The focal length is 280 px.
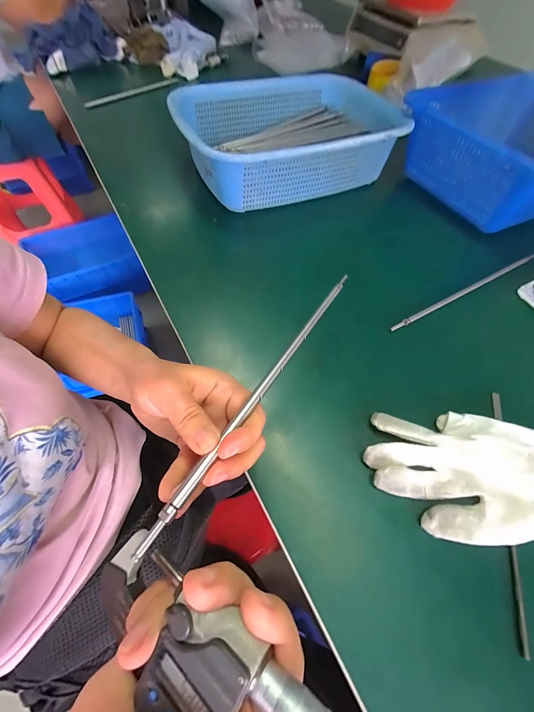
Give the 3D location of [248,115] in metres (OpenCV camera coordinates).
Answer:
(-0.032, -0.409, 0.473)

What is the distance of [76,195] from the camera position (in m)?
1.282

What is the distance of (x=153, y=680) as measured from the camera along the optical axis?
120mm

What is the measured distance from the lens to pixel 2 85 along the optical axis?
702 mm

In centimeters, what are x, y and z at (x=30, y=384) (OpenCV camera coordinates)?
(-17.7, 2.1, 20.9)

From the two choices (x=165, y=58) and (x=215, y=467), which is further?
(x=165, y=58)

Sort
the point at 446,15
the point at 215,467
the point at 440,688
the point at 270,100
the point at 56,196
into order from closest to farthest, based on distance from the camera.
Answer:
the point at 215,467 < the point at 440,688 < the point at 270,100 < the point at 446,15 < the point at 56,196

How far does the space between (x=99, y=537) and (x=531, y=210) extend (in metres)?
0.687

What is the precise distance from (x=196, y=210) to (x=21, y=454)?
2.342 feet

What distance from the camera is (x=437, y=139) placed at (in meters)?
0.412

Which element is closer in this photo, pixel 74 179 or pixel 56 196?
pixel 56 196

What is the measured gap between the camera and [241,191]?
0.385m

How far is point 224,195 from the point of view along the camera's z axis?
0.403 meters

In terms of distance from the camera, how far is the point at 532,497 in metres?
0.227

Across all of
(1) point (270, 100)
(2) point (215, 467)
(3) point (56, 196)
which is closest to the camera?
(2) point (215, 467)

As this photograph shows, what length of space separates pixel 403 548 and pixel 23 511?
28.3 cm

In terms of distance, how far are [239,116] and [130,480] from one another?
0.574 metres

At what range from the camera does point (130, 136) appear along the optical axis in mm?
699

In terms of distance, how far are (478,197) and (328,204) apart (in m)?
0.214

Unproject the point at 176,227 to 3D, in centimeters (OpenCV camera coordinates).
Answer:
(-26.1, -37.1, 80.3)

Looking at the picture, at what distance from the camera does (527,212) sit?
409mm

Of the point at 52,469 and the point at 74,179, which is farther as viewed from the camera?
the point at 74,179

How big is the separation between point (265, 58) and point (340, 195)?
0.513m
